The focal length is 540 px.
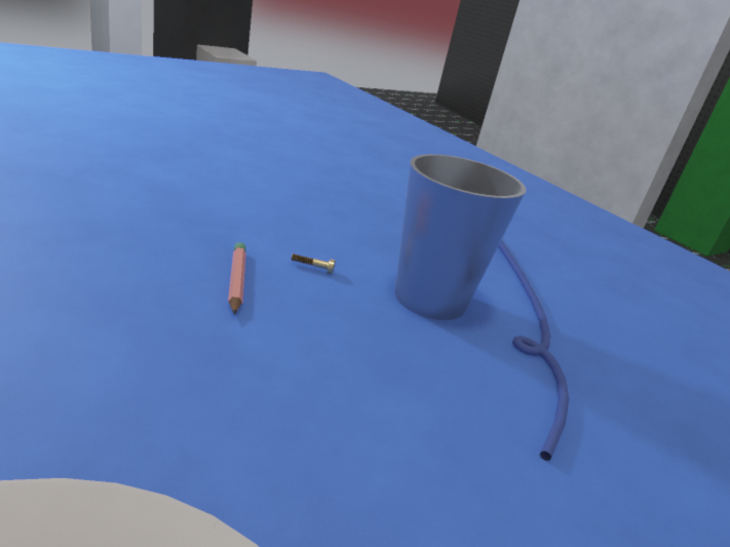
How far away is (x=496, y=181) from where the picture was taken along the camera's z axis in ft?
1.29

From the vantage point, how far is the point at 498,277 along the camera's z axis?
18.53 inches

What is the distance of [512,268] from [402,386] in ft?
0.70

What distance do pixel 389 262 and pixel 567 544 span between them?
257 millimetres

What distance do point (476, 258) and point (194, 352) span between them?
18.8cm

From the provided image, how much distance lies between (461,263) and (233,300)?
15.1 cm

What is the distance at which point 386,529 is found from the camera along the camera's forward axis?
0.23m

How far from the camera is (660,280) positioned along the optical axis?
1.755 ft

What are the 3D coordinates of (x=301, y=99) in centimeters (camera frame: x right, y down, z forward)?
(-10.9, -30.1, 93.1)

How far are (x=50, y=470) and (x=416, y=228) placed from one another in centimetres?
24.3

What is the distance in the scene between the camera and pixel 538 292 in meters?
0.46

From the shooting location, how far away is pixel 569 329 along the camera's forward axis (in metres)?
0.41

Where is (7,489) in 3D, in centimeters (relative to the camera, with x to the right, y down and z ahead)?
(-12.8, 7.7, 19.3)

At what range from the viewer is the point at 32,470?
0.23 meters

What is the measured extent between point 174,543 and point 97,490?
0.04 meters

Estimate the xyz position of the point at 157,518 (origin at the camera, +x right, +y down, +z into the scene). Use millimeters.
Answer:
(-75, 89, 197)

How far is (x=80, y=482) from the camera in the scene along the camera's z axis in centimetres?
20.1

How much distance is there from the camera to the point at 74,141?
0.56 meters
